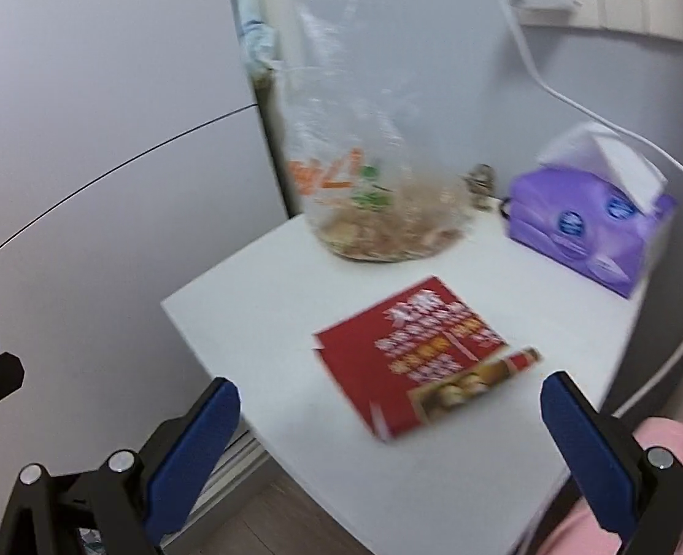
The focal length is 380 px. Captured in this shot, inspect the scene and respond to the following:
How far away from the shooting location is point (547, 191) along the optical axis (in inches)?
10.63

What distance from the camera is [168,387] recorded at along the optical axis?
1.855 feet

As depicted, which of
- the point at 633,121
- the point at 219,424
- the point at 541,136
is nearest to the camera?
the point at 219,424

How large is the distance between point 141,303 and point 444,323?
44.0cm

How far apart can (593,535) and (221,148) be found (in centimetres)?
60.5

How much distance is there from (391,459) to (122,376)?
48.6cm

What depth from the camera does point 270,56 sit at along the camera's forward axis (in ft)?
1.592

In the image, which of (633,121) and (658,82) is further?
(633,121)

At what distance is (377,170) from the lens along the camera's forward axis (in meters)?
0.289

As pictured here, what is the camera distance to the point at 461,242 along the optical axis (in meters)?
0.344

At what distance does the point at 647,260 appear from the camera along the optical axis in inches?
8.58

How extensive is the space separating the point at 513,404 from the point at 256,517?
688 mm

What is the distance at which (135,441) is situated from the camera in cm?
53.7

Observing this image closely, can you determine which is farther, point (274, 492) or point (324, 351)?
point (274, 492)

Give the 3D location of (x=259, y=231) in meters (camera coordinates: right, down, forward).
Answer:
(-0.137, -0.076, 0.613)

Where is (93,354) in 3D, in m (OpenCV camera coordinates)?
(-0.370, 0.109, 0.459)

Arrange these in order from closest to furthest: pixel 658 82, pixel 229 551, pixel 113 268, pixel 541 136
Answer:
pixel 658 82, pixel 541 136, pixel 113 268, pixel 229 551

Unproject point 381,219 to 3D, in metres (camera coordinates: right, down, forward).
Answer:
(0.032, -0.048, 0.307)

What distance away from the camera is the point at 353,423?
0.218 m

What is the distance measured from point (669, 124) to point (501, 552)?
35.3 centimetres

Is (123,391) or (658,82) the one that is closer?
(658,82)

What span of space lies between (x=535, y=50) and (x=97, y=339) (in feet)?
2.121

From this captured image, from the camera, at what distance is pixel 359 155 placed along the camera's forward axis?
29.9 cm
